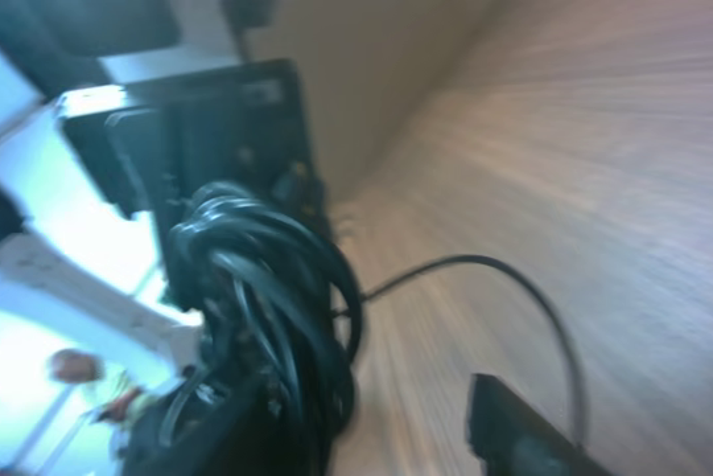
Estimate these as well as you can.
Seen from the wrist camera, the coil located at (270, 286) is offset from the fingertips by 0.025 m to the left.
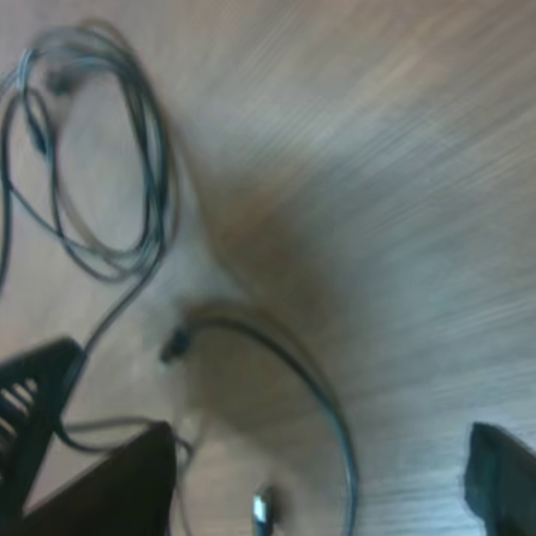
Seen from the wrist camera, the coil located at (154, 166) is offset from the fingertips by 0.083 m to the left.
